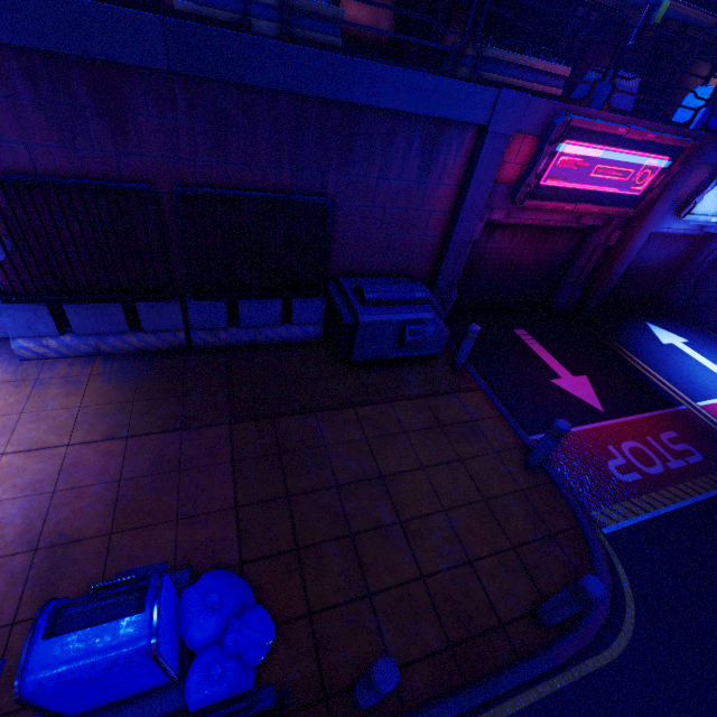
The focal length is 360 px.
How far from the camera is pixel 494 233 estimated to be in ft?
28.6

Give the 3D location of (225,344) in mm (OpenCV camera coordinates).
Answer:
(-2559, -270, 6910)

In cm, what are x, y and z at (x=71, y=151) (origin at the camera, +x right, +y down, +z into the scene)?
(-390, -281, 487)

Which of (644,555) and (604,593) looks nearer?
(604,593)

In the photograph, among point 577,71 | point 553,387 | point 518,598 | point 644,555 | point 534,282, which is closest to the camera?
point 518,598

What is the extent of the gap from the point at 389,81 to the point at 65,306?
599 centimetres

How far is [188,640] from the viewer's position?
3330 mm

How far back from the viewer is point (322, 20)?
4988 mm

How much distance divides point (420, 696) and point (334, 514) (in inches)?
78.7

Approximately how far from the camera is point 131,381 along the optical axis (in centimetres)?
593

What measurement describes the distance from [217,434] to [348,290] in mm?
3420

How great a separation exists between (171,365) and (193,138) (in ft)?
11.9

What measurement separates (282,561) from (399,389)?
3595 mm

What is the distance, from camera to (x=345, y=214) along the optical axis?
6629 millimetres

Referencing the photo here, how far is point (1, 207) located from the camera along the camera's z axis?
503 cm

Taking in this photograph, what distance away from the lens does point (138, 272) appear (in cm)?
617

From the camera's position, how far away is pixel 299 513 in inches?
186

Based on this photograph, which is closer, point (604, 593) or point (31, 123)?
point (604, 593)

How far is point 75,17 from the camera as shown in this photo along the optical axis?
3934 millimetres

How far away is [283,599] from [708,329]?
14984 mm

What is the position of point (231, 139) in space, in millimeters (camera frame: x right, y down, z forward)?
(-1893, -3260, 5336)

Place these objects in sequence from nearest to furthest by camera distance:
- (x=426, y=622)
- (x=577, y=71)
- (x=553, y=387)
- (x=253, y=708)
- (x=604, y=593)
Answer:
(x=253, y=708) < (x=604, y=593) < (x=426, y=622) < (x=553, y=387) < (x=577, y=71)
